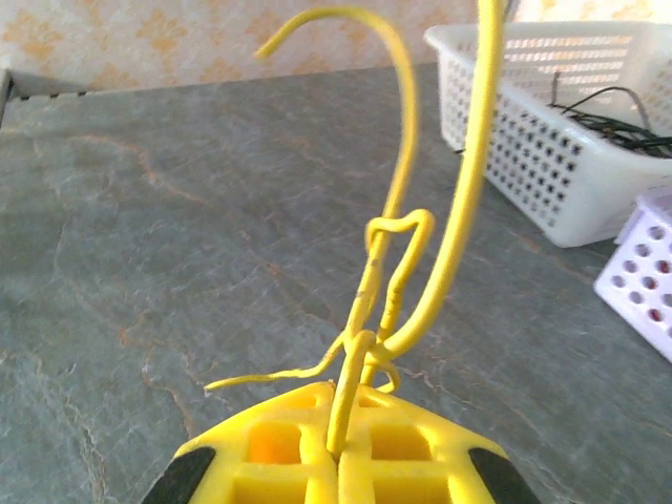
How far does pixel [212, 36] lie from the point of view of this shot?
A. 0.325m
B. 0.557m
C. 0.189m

B. 0.557m

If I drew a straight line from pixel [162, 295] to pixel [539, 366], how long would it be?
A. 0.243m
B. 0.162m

A. 0.243m

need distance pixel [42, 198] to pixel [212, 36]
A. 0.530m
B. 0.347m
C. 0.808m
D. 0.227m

B. 0.347m

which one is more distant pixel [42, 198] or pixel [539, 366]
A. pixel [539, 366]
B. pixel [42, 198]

B. pixel [42, 198]

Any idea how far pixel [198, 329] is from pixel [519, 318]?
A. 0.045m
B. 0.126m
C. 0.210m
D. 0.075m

C. 0.210m

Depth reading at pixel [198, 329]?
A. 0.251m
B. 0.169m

A. 0.251m

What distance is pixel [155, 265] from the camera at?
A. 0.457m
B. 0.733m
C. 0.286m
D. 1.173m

C. 0.286m

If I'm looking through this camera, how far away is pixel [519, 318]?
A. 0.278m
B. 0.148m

A. 0.278m

